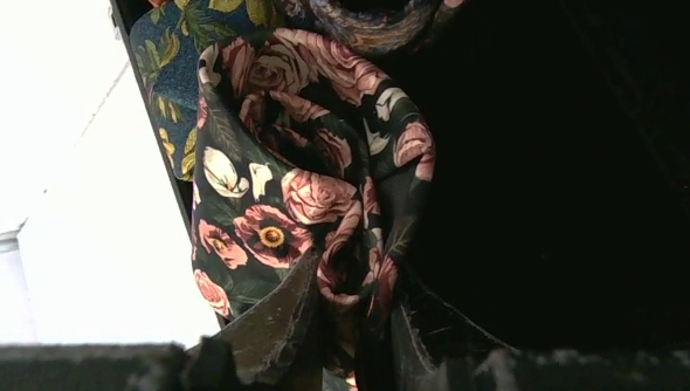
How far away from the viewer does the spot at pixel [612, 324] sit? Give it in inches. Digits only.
4.6
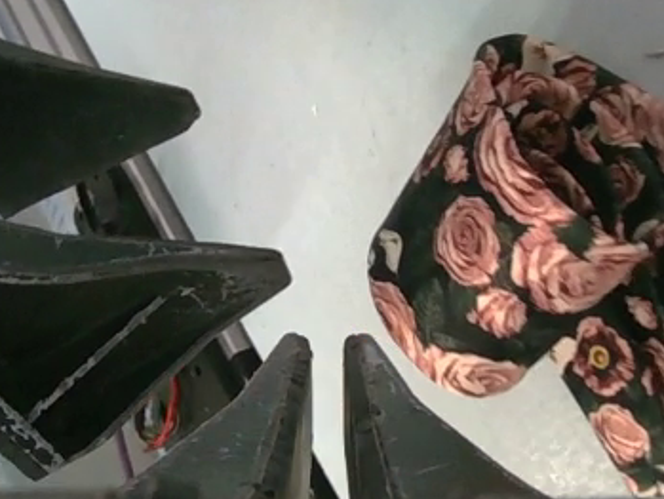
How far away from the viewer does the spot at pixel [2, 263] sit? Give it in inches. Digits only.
6.9
